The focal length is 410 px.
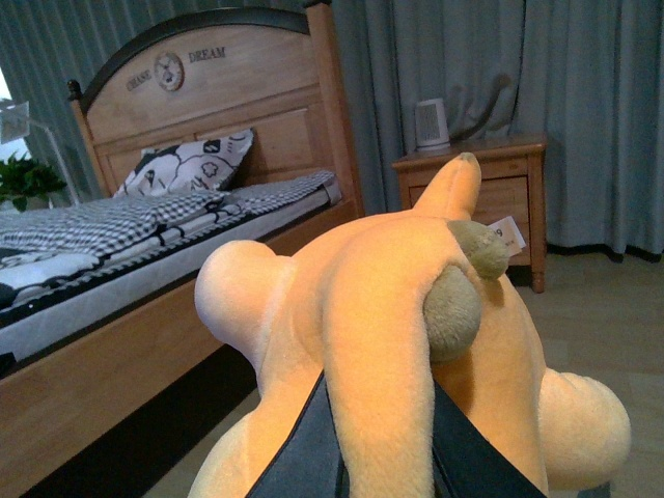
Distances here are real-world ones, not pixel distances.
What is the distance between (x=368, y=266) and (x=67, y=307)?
0.817 m

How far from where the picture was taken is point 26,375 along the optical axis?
658 mm

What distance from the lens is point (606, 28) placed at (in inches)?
80.87

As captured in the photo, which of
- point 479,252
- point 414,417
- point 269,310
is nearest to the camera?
point 414,417

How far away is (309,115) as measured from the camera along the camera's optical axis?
4.218 ft

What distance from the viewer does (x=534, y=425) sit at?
0.115 meters

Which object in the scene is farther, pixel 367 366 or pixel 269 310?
pixel 269 310

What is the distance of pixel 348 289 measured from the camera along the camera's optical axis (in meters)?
0.078

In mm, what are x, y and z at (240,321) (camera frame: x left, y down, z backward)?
(34, 25, -152)

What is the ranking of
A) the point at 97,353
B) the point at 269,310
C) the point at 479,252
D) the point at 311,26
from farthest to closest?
the point at 311,26 > the point at 97,353 > the point at 269,310 > the point at 479,252

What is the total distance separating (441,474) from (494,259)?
0.178ft

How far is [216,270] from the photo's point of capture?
0.544 ft

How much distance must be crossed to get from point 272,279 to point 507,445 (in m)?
0.093

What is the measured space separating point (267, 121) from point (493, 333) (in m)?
1.357

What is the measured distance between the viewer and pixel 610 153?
222.0 centimetres

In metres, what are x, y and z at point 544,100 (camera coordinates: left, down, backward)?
(-1.181, -0.856, -2.282)

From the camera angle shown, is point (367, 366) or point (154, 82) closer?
point (367, 366)

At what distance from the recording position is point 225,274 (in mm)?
162

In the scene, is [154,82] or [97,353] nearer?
[97,353]

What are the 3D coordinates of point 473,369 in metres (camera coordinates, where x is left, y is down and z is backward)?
(-0.036, 0.030, -0.105)

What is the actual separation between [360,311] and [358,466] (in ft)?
0.081

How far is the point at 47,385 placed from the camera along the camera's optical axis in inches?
26.78

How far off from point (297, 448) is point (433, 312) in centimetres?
3.6
